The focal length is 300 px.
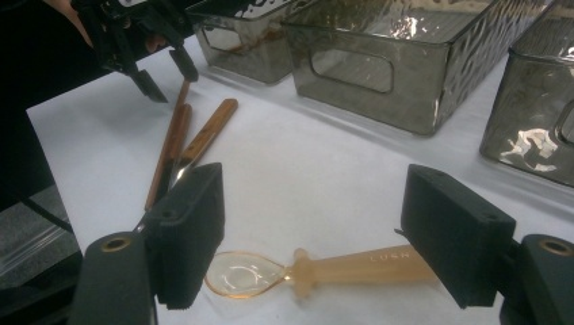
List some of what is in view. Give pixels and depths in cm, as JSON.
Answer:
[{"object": "amber plastic spoon", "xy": [359, 264], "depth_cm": 15.6}]

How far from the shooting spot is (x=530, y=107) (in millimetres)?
165

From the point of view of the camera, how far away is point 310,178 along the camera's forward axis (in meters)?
0.228

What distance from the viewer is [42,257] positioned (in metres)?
1.066

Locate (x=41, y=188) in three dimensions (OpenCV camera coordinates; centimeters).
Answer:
(-96.6, 10.4, 115.0)

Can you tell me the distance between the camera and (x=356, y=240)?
18.3 cm

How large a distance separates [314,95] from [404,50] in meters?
0.111

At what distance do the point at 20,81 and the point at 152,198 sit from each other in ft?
3.255

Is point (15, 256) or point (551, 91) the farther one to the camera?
point (15, 256)

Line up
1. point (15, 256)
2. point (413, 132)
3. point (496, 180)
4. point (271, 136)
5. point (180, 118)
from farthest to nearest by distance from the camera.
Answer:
point (15, 256), point (180, 118), point (271, 136), point (413, 132), point (496, 180)

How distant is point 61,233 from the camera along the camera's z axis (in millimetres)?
1129

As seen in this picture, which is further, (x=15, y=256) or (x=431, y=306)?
(x=15, y=256)

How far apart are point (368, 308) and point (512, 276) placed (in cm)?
10.3

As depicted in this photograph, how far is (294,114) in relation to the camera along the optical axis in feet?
0.965

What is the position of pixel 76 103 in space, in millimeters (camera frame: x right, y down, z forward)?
(-298, -84, 414)

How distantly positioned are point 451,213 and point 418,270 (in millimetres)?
87

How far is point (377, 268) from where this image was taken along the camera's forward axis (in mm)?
153

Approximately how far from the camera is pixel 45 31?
0.843 m
